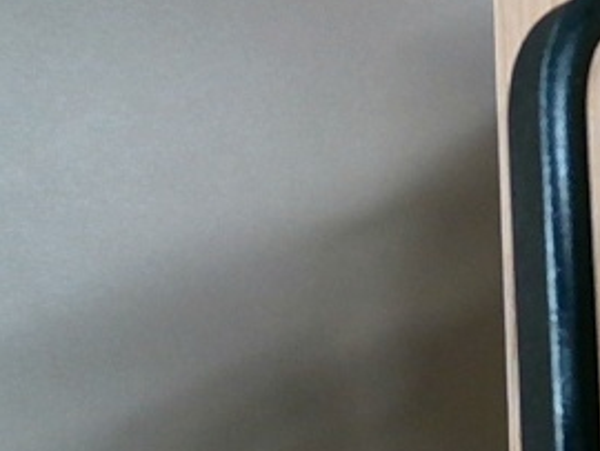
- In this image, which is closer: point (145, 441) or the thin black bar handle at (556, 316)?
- The thin black bar handle at (556, 316)
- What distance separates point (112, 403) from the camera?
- 35.7 centimeters
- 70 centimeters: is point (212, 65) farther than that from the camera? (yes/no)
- No
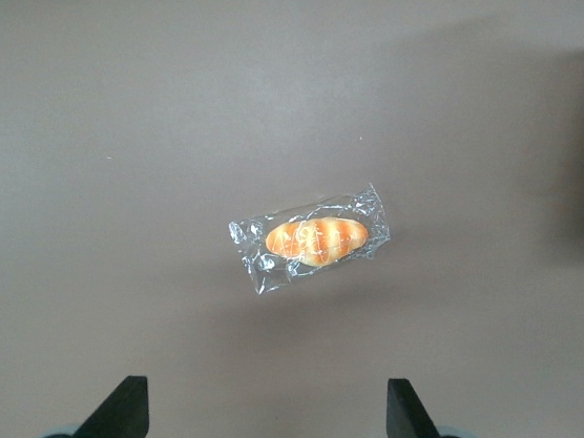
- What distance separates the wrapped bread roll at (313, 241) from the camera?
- 51.6 centimeters
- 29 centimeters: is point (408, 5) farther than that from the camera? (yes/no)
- Yes
